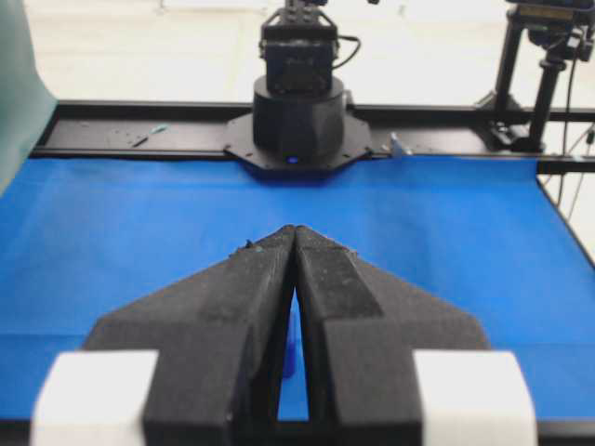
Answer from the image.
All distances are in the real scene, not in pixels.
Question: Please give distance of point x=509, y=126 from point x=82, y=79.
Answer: My estimate is 97.5 inches.

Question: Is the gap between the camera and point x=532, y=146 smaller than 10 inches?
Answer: Nope

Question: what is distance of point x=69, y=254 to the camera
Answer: 24.7 inches from the camera.

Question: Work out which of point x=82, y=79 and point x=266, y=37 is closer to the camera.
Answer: Point x=266, y=37 is nearer the lens.

